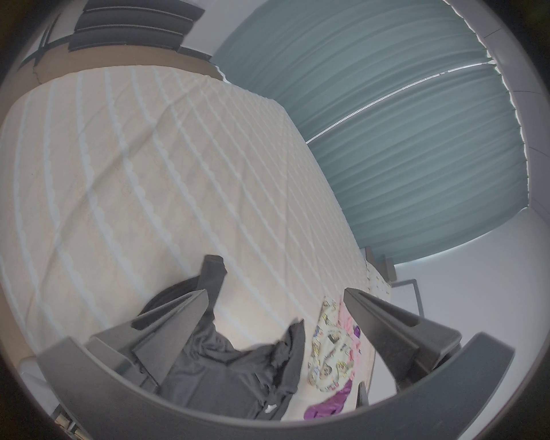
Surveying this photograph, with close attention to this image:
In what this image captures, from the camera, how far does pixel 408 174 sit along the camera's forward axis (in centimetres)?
102.8

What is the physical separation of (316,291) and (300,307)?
0.384ft

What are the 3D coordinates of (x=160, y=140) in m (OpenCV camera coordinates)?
(-0.236, -0.163, 0.239)

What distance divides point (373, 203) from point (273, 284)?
1.416 metres

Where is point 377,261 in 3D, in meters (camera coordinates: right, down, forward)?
(1.279, 0.518, 1.568)

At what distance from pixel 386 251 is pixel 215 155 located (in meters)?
1.939

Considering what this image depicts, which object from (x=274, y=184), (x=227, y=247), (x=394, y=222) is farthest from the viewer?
(x=394, y=222)

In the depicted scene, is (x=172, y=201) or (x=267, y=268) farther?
(x=267, y=268)

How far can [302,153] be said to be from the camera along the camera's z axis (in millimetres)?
872

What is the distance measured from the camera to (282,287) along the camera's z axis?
0.372 metres

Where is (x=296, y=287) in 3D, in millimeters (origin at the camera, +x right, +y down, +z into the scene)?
(65, 200, 413)

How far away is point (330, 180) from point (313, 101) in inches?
30.54

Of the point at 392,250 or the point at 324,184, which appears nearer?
the point at 324,184

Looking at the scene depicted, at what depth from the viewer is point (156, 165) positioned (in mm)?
225

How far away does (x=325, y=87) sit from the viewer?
100.4cm

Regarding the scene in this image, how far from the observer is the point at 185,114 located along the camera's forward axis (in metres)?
0.302

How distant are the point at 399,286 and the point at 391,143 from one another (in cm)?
137.5

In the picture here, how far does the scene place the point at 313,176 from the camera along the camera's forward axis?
0.868 m

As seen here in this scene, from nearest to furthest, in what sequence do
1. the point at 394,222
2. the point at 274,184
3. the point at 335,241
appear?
the point at 274,184, the point at 335,241, the point at 394,222

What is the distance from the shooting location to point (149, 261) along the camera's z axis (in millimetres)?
180

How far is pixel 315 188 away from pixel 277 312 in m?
0.673

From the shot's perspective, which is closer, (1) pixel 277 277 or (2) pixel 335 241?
(1) pixel 277 277

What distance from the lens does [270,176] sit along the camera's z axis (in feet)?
1.640
